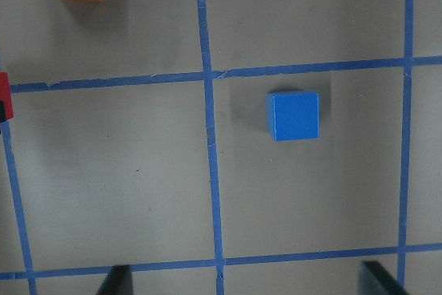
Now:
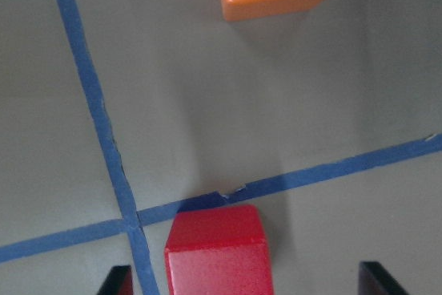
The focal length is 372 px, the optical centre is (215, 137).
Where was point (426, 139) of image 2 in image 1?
[151, 76]
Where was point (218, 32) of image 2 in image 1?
[55, 3]
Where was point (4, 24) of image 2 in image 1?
out of view
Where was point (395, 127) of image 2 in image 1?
[136, 66]
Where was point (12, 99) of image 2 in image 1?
out of view
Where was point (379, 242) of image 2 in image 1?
[123, 123]
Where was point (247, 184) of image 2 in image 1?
[61, 81]
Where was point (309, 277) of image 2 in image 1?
[87, 135]
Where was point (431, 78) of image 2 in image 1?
[156, 46]
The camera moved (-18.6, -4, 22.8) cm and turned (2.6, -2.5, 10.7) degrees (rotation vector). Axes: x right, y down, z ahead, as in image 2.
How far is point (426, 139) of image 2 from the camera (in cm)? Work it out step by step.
Same point in image 1: (151, 76)
Lens distortion: small
Without the rotation = (151, 76) rotated by (-2.6, 2.5, -10.7) degrees = (159, 105)
Shift in x = 159 - 426 = -267 px
Pixels from centre = 159 - 215 = -56 px
Depth = (focal length · move right - pixels from centre · move ahead) / shift = (372 · (-18.6) - (-56) · 22.8) / (-267) = (-6919.2 - (-1276.8)) / (-267) = -5642.4 / (-267) = 21.1 cm
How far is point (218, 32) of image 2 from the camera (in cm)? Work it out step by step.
Same point in image 1: (55, 3)
Lens distortion: small
Without the rotation = (55, 3) rotated by (-2.6, 2.5, -10.7) degrees = (56, 53)
Shift in x = 56 - 218 = -162 px
Pixels from centre = 56 - 215 = -159 px
Depth = (focal length · move right - pixels from centre · move ahead) / shift = (372 · (-18.6) - (-159) · 22.8) / (-162) = (-6919.2 - (-3625.2)) / (-162) = -3294 / (-162) = 20.3 cm
